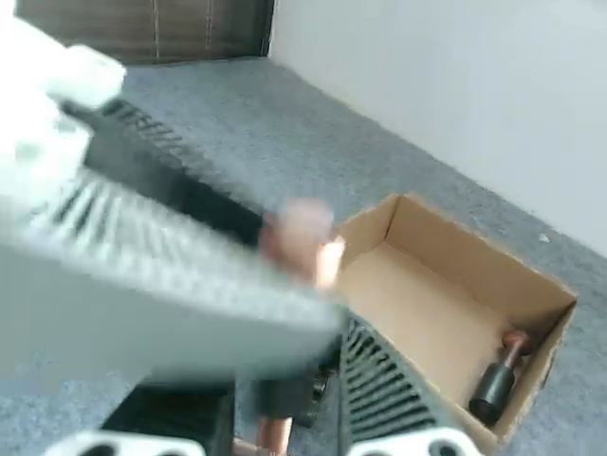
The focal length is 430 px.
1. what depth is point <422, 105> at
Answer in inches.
The camera is 21.3 inches from point <422, 105>.
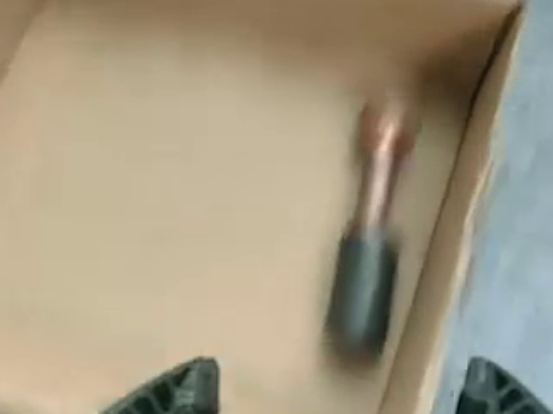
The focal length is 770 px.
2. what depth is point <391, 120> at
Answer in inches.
The camera is 9.6 inches from point <391, 120>.
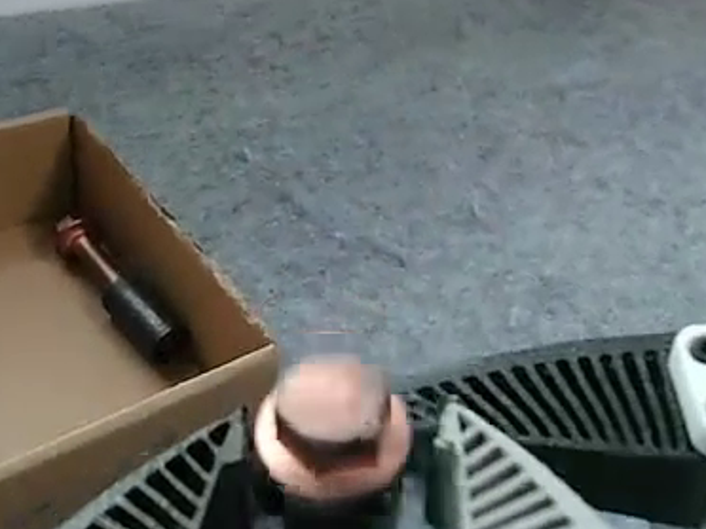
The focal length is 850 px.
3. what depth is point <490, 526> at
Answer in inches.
The camera is 3.7 inches from point <490, 526>.
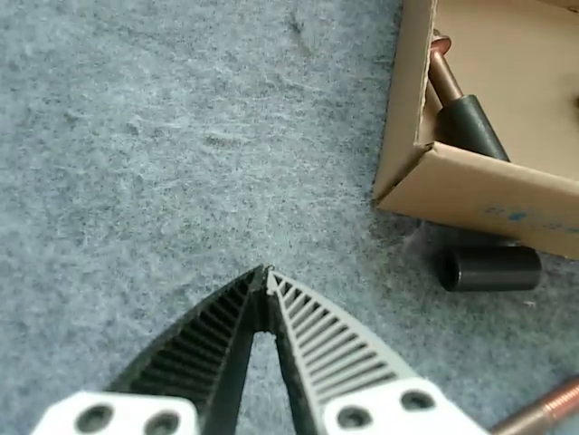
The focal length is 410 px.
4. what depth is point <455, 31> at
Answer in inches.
The camera is 8.0 inches from point <455, 31>.
